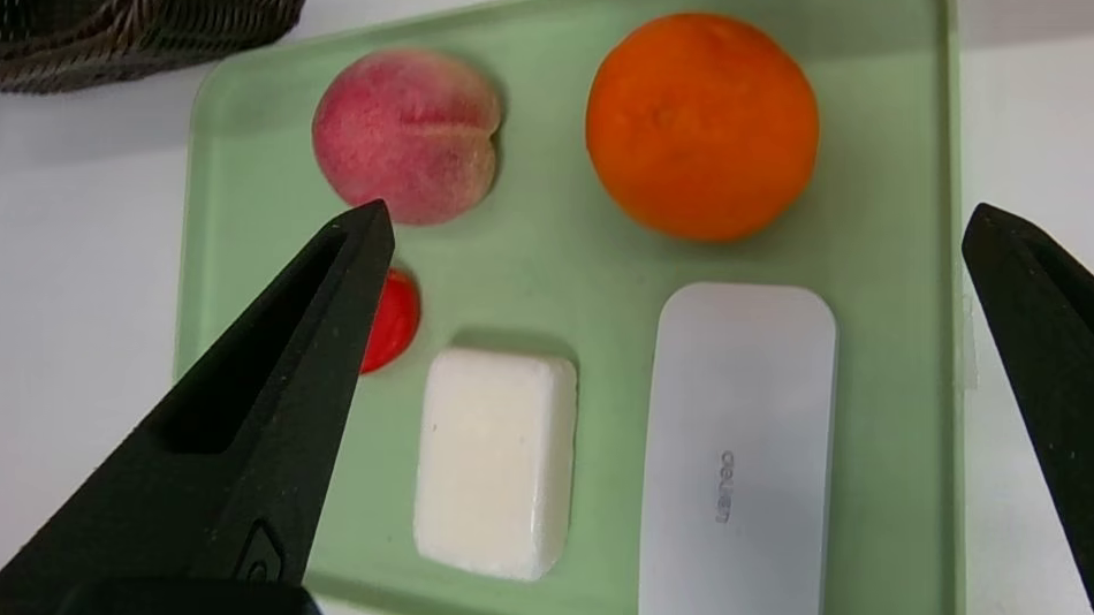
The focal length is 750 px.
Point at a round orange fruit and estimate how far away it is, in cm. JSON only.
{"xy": [704, 114], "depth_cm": 21.5}
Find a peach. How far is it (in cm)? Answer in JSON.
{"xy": [407, 116], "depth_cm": 27.4}
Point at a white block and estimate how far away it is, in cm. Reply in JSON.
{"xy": [494, 473], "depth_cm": 28.6}
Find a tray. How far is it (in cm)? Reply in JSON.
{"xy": [545, 278], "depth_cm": 31.9}
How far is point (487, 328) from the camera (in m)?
0.328
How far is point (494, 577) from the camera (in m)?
0.287
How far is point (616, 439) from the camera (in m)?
0.295
